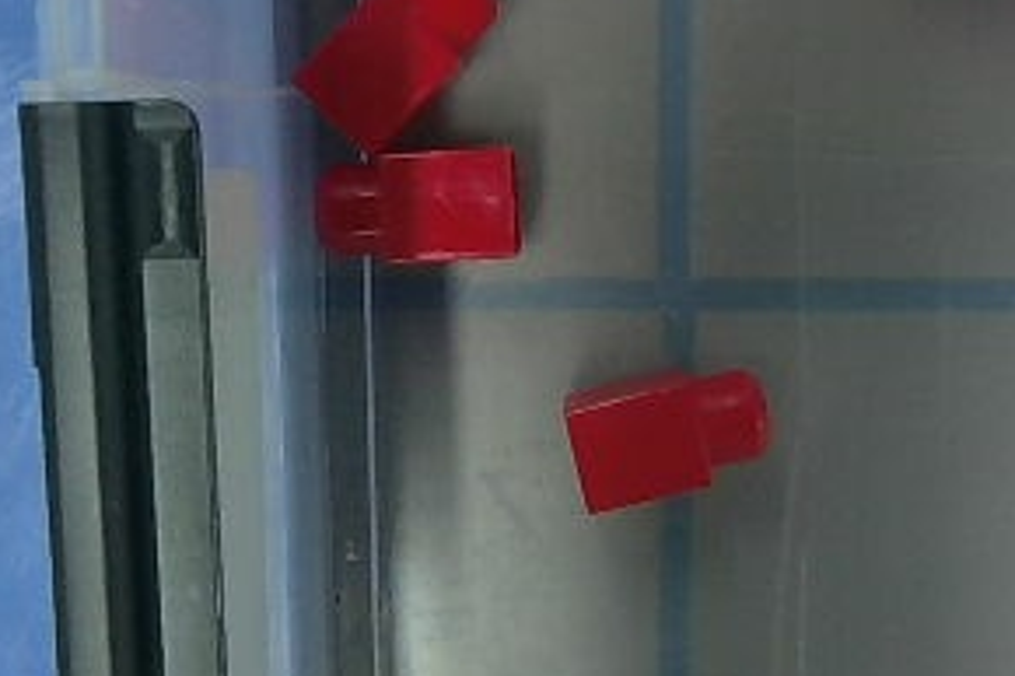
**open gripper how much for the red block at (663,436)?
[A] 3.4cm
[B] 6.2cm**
[A] 3.4cm

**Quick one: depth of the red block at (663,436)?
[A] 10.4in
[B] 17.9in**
[B] 17.9in

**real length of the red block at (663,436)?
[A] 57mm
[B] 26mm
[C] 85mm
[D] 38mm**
[A] 57mm

